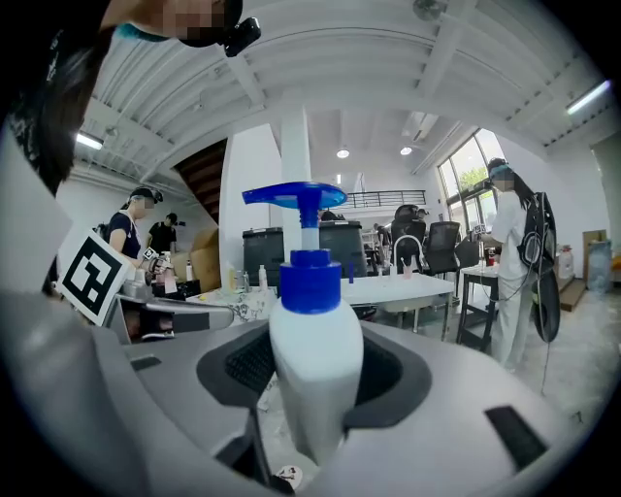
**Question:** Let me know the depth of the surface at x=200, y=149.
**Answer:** ~63.5 in

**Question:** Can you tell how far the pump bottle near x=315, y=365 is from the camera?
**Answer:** ~2.5 in

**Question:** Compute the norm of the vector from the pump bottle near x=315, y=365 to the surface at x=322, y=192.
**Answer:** ~3.7 in

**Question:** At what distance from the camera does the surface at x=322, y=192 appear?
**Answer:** ~3.2 in

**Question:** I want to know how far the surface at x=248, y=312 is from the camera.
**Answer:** ~28.7 in

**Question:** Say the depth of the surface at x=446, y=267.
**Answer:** ~54.6 in

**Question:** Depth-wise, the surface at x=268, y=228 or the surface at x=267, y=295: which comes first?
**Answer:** The surface at x=267, y=295

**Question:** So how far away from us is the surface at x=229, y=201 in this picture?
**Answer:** ~60.5 in

